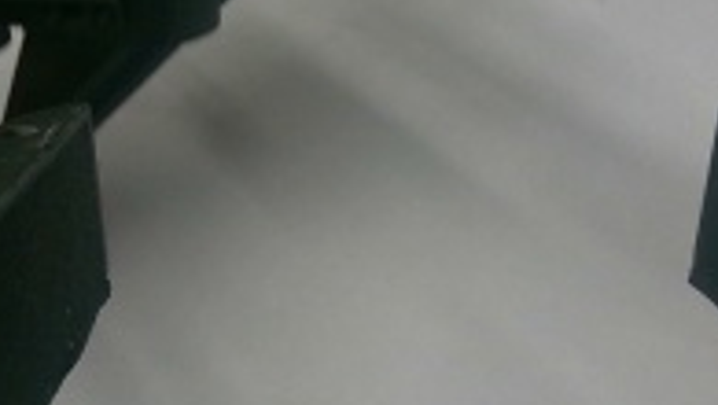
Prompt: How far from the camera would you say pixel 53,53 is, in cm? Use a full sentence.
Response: From the viewpoint of this photo, pixel 53,53 is 17.8 centimetres away.

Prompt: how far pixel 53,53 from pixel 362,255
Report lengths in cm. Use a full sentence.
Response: distance from pixel 53,53 to pixel 362,255 is roughly 10.2 centimetres

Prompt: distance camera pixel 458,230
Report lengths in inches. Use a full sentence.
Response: From the viewpoint of this photo, pixel 458,230 is 8.8 inches away.

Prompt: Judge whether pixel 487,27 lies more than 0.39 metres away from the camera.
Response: no

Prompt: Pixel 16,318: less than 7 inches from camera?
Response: yes

